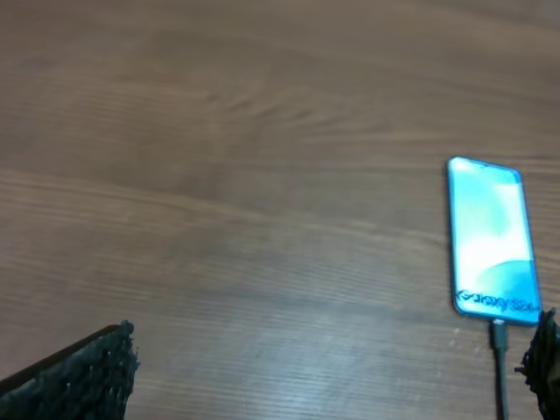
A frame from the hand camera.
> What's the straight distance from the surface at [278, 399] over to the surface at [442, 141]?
29cm.
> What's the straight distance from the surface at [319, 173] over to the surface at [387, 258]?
10cm.
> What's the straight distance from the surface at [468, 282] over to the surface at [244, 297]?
18cm.
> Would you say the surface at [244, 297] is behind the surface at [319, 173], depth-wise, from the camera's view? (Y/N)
N.
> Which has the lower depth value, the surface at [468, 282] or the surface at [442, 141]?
The surface at [468, 282].
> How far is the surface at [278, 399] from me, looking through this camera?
26cm.
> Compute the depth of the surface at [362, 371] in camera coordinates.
27cm.
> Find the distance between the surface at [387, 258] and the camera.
32cm.
